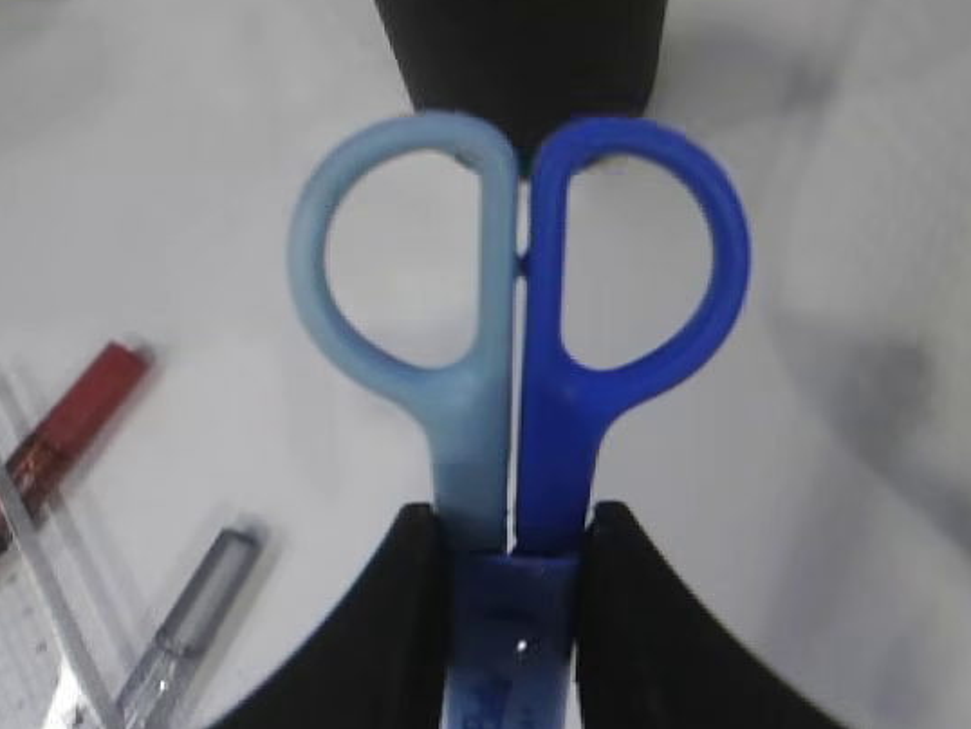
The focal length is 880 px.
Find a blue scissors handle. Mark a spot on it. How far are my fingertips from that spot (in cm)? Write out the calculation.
Where the fingertips would meet: pixel (508, 528), depth ≈ 12.1 cm
Blue scissors handle: pixel (571, 403), depth ≈ 10.7 cm
Forward = object depth - fingertip depth = 10.7 - 12.1 = -1.4 cm
Right of the fingertips ≈ 0.8 cm
Down from the fingertips ≈ -1.8 cm
Total distance = √(forward² + right² + down²) = √((-1.4)² + 0.8² + (-1.8)²) = 2.4 cm
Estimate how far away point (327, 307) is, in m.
0.107
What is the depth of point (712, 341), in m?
0.106
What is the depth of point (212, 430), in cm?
26.4
